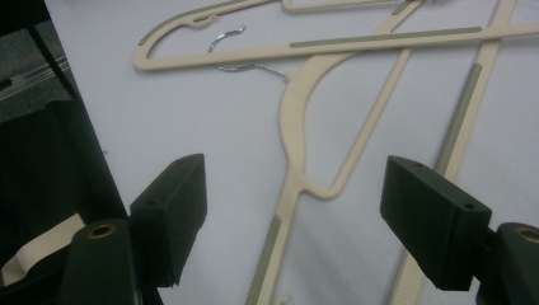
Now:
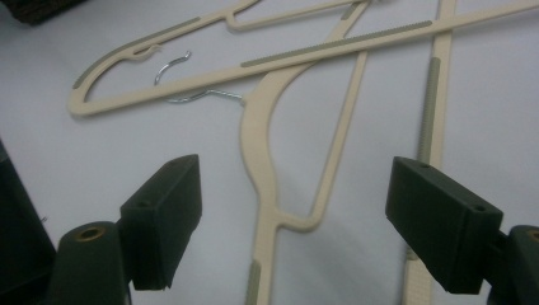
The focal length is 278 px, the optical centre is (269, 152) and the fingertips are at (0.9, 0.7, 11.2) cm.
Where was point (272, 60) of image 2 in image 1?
[319, 44]
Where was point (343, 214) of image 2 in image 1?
[362, 190]
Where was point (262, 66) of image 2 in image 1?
[309, 49]
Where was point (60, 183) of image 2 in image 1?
[120, 125]
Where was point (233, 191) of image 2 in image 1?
[266, 156]
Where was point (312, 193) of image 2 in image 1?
[336, 168]
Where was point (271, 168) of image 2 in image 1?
[303, 140]
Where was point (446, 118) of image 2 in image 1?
[475, 123]
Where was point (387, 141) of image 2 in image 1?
[414, 135]
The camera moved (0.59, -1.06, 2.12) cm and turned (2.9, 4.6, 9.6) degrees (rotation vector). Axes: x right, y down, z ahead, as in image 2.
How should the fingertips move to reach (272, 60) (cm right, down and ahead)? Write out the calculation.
Match in image 1: (319, 44)
Lens distortion: small
Corrected for the turn = (319, 44) rotated by (-2.9, -4.6, -9.6) degrees = (279, 56)
Disparity in x = 279 − 272 = 7 px, too small to triangulate
Estimated depth ≈ 21.7 cm
Right of the camera = (x − centre x) × depth ÷ focal length = (272 − 269) × 21.7 ÷ 278 = 0.2 cm
Down from the camera = (y − centre y) × depth ÷ focal length = (60 − 152) × 21.7 ÷ 278 = -7.2 cm
Offset = (right, down, depth) − fingertips = (0.2, -7.2, 21.7) − (0.9, 0.7, 11.2) = (-0.7, -7.9, 10.5) cm
Would closing now pinch that exact spot? no
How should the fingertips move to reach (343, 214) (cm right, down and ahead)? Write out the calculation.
Match in image 1: (362, 190)
Lens distortion: small
Corrected for the turn = (362, 190) rotated by (-2.9, -4.6, -9.6) degrees = (344, 189)
Disparity in y = 189 − 214 = -25 px
Pixels from centre = 189 − 152 = 37 px
Depth = (focal length × move down − pixels from centre × move ahead) ÷ disparity = (278 × (-1.06) − 37 × 2.12) ÷ (-25) = (-294.68 − 78.44) ÷ (-25) = -373.12 ÷ (-25) = 14.9 cm
Right of the camera = (x − centre x) × depth ÷ focal length = (343 − 269) × 14.9 ÷ 278 = 4.0 cm
Down from the camera = (y − centre y) × depth ÷ focal length = (214 − 152) × 14.9 ÷ 278 = 3.3 cm
Offset = (right, down, depth) − fingertips = (4.0, 3.3, 14.9) − (0.9, 0.7, 11.2) = (3.1, 2.6, 3.7) cm
Would closing now pinch that exact spot? no
